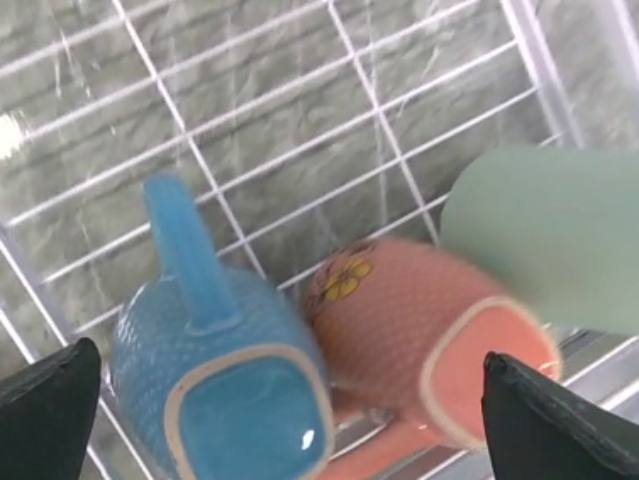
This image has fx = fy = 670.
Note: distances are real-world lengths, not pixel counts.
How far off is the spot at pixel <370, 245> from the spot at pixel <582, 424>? roughly 19.8 cm
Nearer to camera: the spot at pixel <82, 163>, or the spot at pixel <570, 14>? The spot at pixel <82, 163> is nearer the lens.
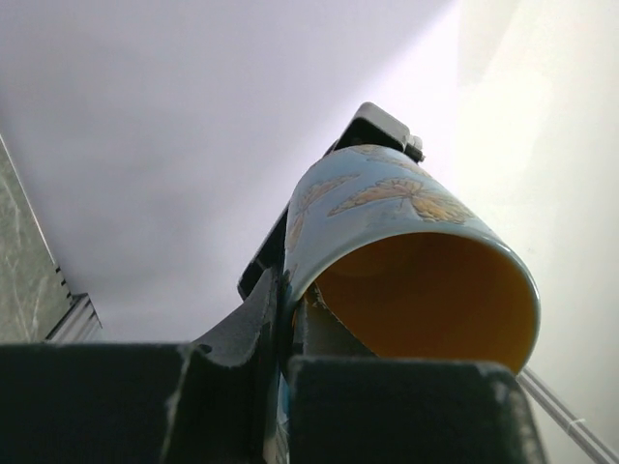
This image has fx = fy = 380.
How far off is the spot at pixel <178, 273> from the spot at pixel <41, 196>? roughly 30.2 cm
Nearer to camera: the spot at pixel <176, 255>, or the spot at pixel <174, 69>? The spot at pixel <174, 69> is nearer the lens.
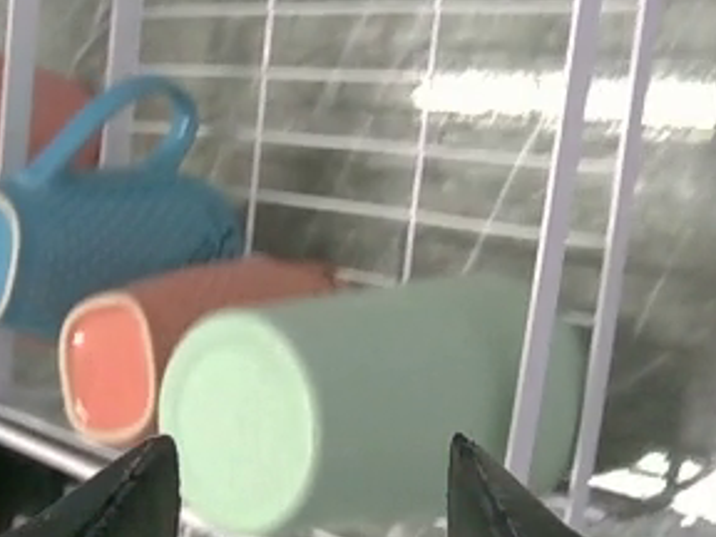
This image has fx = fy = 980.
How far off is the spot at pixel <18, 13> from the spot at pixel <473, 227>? roughly 21.6 cm
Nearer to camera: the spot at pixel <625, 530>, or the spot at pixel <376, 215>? The spot at pixel <625, 530> is nearer the lens.
